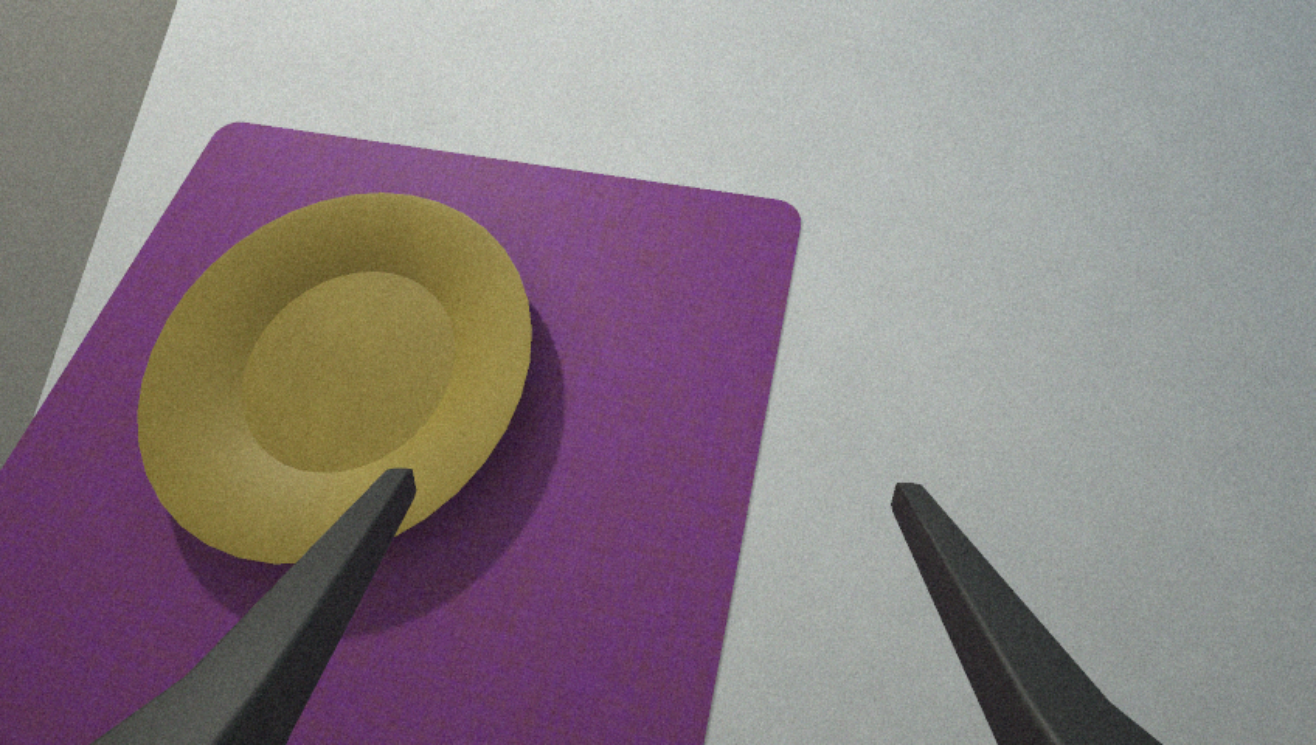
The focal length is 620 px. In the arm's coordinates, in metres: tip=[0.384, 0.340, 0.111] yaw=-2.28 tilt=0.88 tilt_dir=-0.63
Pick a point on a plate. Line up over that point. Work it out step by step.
Plate: at (332, 371)
Where the gripper would land if it went straight down: (680, 551)
Gap right in the image ~ -0.155 m
Gap up in the image ~ 0.074 m
Image right, in the arm's axes = (cos(yaw), sin(yaw)) = (cos(-2.28), sin(-2.28)) = (-0.651, -0.759)
Image up, in the arm's axes = (-sin(yaw), cos(yaw)) = (0.759, -0.651)
Move = gap right * image right + gap up * image up = -0.155 * (-0.651, -0.759) + 0.074 * (0.759, -0.651) = (0.157, 0.069) m
Goal = tip + move = (0.384, 0.340) + (0.157, 0.069) = (0.541, 0.409) m
Distance to move = sqrt(0.157**2 + 0.069**2) = 0.171 m
Lined up before moving (within 0.02 m)? 0.171 >= 0.02, so no
